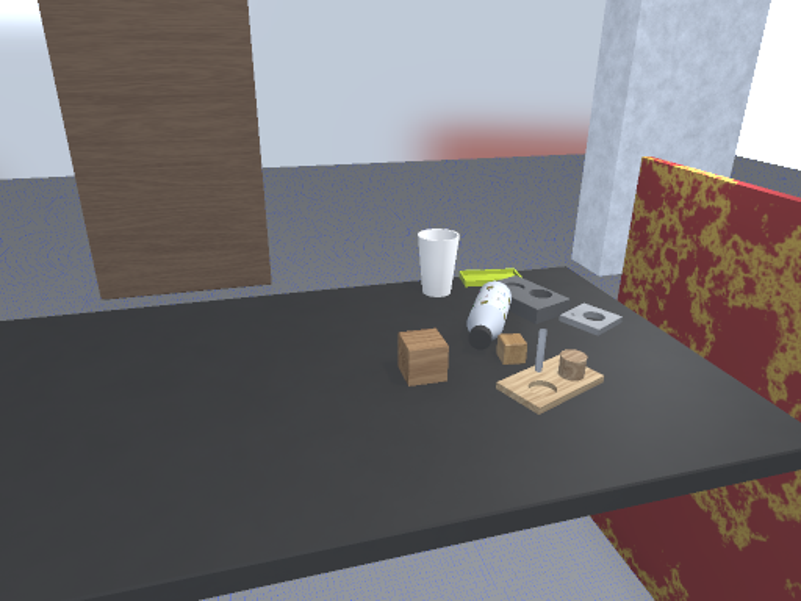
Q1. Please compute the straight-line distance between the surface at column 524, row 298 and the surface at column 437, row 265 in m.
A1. 0.15 m

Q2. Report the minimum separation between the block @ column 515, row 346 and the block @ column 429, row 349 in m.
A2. 0.08 m

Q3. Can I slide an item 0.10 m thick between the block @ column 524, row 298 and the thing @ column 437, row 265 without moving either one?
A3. Nope

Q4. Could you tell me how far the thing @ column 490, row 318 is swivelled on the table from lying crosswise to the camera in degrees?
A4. 74°

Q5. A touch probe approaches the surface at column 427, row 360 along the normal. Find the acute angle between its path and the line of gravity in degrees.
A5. 90°

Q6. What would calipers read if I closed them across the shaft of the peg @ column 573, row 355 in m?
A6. 0.03 m

